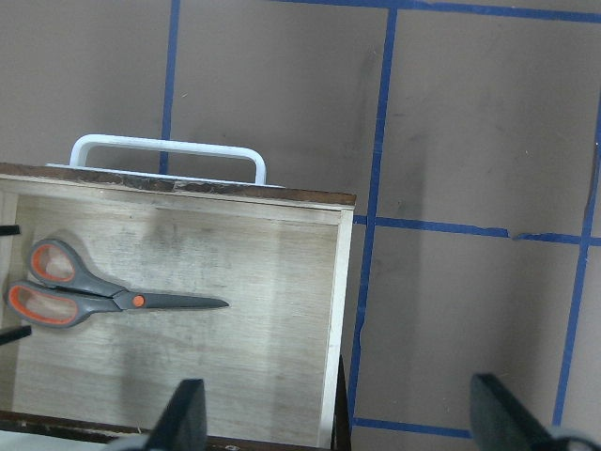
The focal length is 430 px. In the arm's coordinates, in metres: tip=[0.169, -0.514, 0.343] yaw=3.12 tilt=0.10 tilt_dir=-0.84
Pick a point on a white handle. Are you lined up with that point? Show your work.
White handle: at (88, 141)
Where the gripper would land: (334, 291)
Gap right in the picture: about -0.210 m
Gap up in the picture: about 0.129 m
Picture right, in the arm's axes = (cos(yaw), sin(yaw)) = (cos(3.12), sin(3.12)) = (-1.000, 0.022)
Picture up, in the arm's axes = (-sin(yaw), cos(yaw)) = (-0.022, -1.000)
Move = gap right * picture right + gap up * picture up = -0.210 * (-1.000, 0.022) + 0.129 * (-0.022, -1.000) = (0.207, -0.134) m
Target = tip + move = (0.169, -0.514) + (0.207, -0.134) = (0.376, -0.648) m
Length of the move = sqrt(0.207^2 + (-0.134)^2) = 0.247 m
Lined up (within 0.02 m)? 0.247 >= 0.02, so no
